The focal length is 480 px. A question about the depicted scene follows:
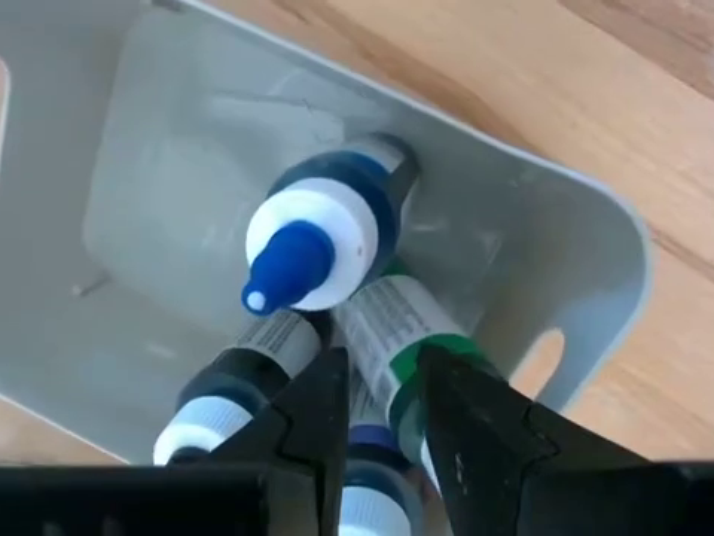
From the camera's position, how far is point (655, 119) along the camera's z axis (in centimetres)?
17.0

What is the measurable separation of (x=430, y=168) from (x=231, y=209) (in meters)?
0.085

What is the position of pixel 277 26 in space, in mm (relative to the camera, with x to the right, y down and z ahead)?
(-30, -90, 179)

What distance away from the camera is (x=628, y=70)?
166 mm

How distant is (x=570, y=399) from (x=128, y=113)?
0.193 m

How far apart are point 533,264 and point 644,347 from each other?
63 mm

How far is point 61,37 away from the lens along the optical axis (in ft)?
0.538

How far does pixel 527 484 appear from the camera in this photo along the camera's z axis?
0.194ft

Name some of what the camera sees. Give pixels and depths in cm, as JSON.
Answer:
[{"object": "bin", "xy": [31, 298], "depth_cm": 18.4}]

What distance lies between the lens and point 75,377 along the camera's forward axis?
168mm

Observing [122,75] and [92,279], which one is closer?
[122,75]

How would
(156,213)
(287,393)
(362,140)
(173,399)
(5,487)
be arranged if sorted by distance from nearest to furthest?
(5,487) < (287,393) < (362,140) < (173,399) < (156,213)

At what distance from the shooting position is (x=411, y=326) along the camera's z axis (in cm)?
12.8

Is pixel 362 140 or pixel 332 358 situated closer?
pixel 332 358

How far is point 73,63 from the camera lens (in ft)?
0.579

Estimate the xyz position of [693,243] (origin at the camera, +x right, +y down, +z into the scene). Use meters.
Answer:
(0.123, -0.009, 0.180)

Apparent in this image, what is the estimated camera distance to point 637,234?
0.108 meters

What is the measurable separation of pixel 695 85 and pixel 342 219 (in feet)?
0.468
